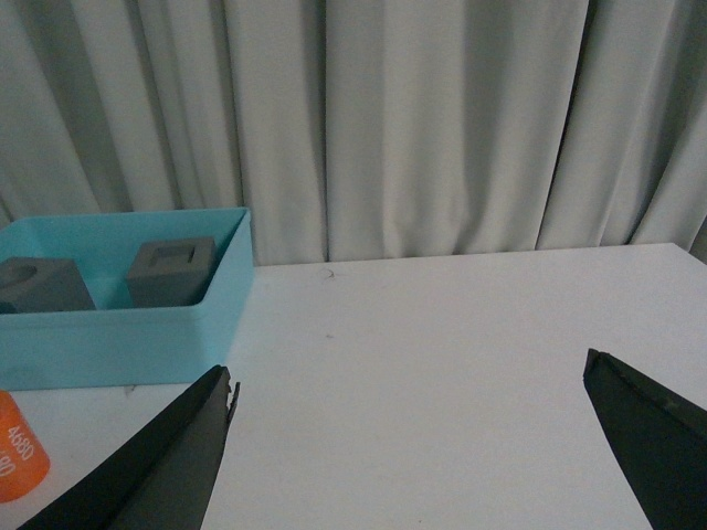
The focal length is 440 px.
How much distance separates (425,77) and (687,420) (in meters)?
0.546

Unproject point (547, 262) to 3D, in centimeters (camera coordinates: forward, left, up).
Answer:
(66.3, -29.2, 1.2)

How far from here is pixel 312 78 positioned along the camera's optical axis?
550mm

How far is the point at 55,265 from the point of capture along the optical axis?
20.22 inches

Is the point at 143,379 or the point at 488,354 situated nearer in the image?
the point at 143,379

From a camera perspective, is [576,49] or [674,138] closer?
[576,49]

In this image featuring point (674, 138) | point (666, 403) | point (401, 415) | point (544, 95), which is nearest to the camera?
point (666, 403)

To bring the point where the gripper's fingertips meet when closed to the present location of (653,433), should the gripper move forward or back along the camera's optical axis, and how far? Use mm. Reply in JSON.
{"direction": "back", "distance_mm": 21}

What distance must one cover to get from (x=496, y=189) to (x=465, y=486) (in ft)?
1.342

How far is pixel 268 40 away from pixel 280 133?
0.356ft

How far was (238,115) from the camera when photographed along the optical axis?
1.799 feet

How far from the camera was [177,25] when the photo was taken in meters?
0.483

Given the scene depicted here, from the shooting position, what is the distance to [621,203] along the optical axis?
26.24 inches

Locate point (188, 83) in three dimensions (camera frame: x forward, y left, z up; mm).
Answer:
(517, 196, 221)

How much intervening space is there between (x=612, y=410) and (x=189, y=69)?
1.806ft

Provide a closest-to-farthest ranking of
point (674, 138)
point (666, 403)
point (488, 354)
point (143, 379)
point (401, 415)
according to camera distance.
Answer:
point (666, 403) → point (401, 415) → point (143, 379) → point (488, 354) → point (674, 138)

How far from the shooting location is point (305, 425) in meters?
0.415

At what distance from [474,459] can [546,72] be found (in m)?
0.452

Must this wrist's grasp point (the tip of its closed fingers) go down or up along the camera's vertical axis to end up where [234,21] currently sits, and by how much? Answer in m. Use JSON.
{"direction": "up", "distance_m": 0.301}

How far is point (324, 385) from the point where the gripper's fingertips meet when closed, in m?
0.374

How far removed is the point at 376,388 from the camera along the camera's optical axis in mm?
454

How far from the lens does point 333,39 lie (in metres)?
0.510

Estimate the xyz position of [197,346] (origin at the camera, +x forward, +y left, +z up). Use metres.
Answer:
(0.430, 0.154, -0.075)

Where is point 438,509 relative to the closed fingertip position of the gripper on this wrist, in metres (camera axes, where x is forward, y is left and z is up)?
(0.241, -0.058, -0.165)

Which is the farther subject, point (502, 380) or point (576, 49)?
point (576, 49)

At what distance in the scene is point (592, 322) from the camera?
0.536 metres

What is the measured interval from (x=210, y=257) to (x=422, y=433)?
31.8cm
